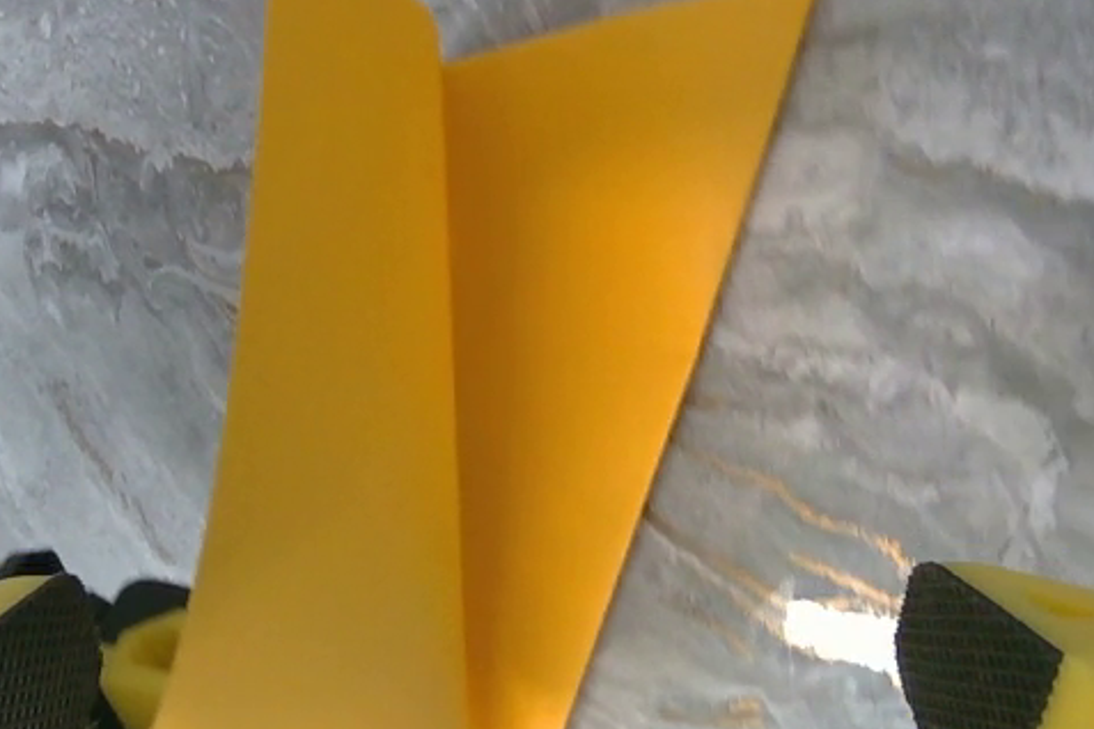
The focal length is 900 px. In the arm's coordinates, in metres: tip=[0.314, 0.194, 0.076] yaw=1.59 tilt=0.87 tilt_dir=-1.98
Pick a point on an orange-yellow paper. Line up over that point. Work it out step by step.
Orange-yellow paper: pixel (491, 237)
Going straight down, the gripper lands at: (800, 466)
Gap right in the image: about -0.060 m
Gap up in the image: about 0.032 m
Image right, in the arm's axes = (cos(yaw), sin(yaw)) = (cos(1.59), sin(1.59)) = (-0.019, 1.000)
Image up, in the arm's axes = (-sin(yaw), cos(yaw)) = (-1.000, -0.019)
Move = gap right * image right + gap up * image up = -0.060 * (-0.019, 1.000) + 0.032 * (-1.000, -0.019) = (-0.031, -0.061) m
Goal = tip + move = (0.314, 0.194) + (-0.031, -0.061) = (0.283, 0.133) m
Distance to move = sqrt((-0.031)^2 + (-0.061)^2) = 0.068 m
Already lined up (within 0.02 m)? 0.068 >= 0.02, so no
